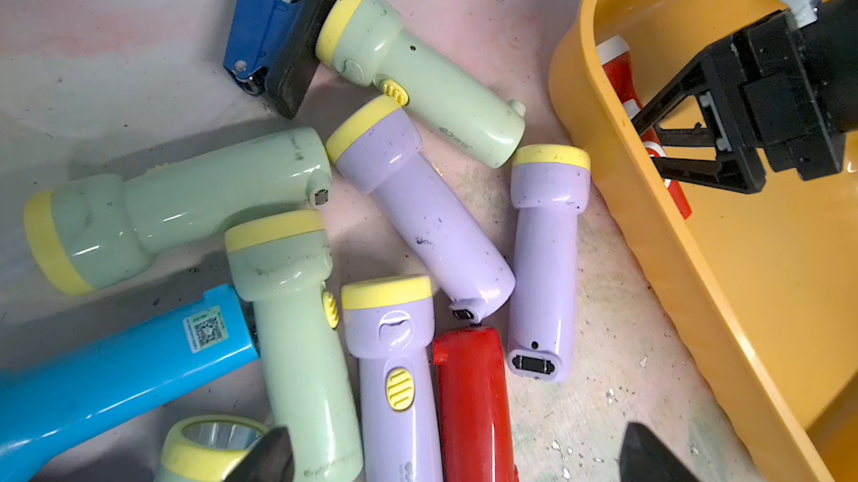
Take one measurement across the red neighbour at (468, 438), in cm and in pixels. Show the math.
Physical size ≈ 3.5 cm
Endpoints: (441, 440), (511, 436)
Apparent size = sqrt((511 - 441)^2 + (440 - 436)^2) = 70 px
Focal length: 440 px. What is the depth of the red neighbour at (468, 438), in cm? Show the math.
Depth = focal length * physical size / apparent size = 440 * 3.5 / 70 = 22.0 cm
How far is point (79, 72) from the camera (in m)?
0.225
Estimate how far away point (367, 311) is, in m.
0.204
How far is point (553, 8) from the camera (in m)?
0.311
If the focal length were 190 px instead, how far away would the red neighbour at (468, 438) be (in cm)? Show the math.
Depth = focal length * physical size / apparent size = 190 * 3.5 / 70 = 9.5 cm
